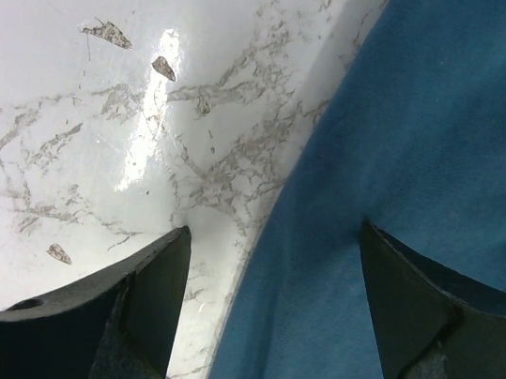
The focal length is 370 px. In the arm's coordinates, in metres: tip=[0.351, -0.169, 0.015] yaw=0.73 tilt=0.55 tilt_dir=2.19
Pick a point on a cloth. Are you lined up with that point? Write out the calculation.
Cloth: pixel (439, 143)
Where the gripper would land: (273, 231)
Offset right in the picture ≈ 0.065 m
Offset up in the picture ≈ 0.037 m
Picture right, in the arm's axes = (cos(yaw), sin(yaw)) = (cos(0.73), sin(0.73)) = (0.745, 0.667)
Picture up, in the arm's axes = (-sin(yaw), cos(yaw)) = (-0.667, 0.745)
Move = offset right * picture right + offset up * picture up = 0.065 * (0.745, 0.667) + 0.037 * (-0.667, 0.745) = (0.024, 0.071) m
Goal = tip + move = (0.351, -0.169) + (0.024, 0.071) = (0.375, -0.098) m
Length of the move = sqrt(0.024^2 + 0.071^2) = 0.075 m
Lined up (within 0.02 m)? 0.075 >= 0.02, so no
